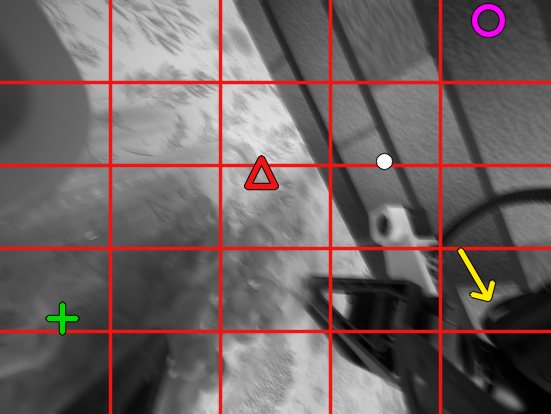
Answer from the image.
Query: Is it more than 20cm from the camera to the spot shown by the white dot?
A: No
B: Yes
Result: B
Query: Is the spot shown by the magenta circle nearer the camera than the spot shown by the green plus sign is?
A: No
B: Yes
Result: A
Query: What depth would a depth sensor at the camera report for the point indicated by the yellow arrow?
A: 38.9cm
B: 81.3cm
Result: A
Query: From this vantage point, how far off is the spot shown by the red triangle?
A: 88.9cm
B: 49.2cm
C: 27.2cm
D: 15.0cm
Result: C
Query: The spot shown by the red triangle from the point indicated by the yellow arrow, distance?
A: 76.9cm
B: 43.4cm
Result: B
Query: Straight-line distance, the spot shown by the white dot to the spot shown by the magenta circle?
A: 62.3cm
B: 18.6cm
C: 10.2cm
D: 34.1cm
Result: B
